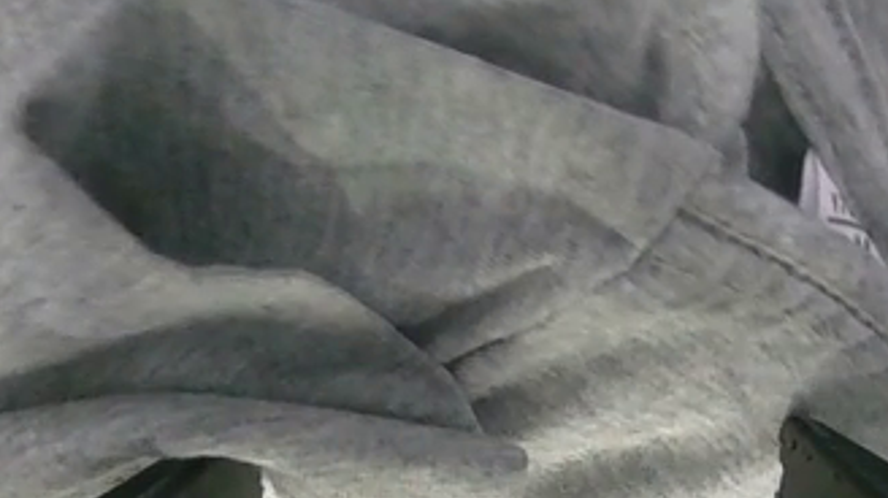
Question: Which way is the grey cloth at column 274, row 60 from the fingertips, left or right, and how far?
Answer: Left 1.0 in

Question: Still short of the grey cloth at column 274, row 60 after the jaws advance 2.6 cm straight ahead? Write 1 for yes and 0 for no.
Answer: 0

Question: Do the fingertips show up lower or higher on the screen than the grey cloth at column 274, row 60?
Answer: Lower

